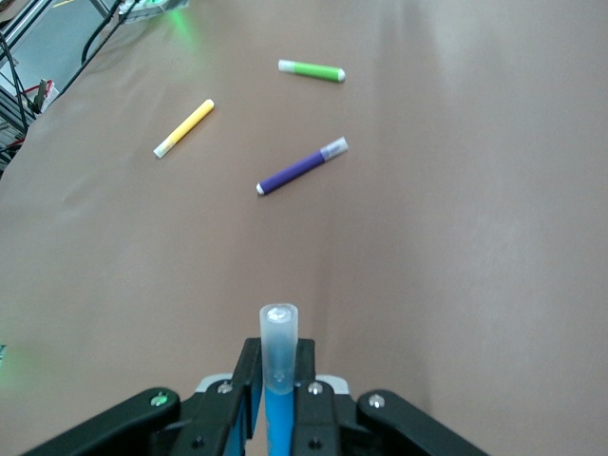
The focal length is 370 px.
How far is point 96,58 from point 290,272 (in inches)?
33.78

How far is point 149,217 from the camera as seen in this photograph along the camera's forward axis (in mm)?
541

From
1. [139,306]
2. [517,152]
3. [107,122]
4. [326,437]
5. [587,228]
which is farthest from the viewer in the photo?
[107,122]

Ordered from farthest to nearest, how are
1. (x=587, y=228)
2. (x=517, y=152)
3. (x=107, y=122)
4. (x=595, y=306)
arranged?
1. (x=107, y=122)
2. (x=517, y=152)
3. (x=587, y=228)
4. (x=595, y=306)

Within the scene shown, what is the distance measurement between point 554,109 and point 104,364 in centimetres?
60.3

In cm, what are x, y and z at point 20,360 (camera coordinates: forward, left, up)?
(47.5, 37.2, -17.1)

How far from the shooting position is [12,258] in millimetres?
592

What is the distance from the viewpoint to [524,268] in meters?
0.341

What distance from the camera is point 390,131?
48.1 centimetres

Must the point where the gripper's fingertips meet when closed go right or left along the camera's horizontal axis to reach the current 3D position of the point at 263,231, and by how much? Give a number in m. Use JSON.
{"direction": "left", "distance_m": 0.042}

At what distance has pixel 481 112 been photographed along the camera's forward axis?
45.2 centimetres

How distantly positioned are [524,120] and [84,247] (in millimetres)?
625

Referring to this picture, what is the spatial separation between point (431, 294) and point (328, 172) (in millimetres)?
206

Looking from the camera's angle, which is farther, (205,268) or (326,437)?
(205,268)

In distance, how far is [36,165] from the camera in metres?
0.726

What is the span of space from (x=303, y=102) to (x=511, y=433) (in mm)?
485

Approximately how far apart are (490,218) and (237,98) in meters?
0.454

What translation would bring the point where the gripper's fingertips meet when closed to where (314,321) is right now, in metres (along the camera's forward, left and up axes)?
(0.214, -0.020, -0.035)

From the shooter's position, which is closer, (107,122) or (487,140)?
(487,140)

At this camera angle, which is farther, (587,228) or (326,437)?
(587,228)

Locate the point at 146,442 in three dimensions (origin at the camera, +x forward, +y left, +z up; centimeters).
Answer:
(10.1, 4.4, -5.9)

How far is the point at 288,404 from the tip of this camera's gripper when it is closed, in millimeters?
17

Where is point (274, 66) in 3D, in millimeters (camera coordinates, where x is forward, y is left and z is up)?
(647, 57, 289)

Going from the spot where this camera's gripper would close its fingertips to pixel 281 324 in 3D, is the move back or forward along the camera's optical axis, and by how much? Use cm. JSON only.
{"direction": "back", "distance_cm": 2.1}

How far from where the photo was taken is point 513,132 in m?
0.422

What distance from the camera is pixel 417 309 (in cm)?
35.2

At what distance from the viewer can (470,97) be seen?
1.540ft
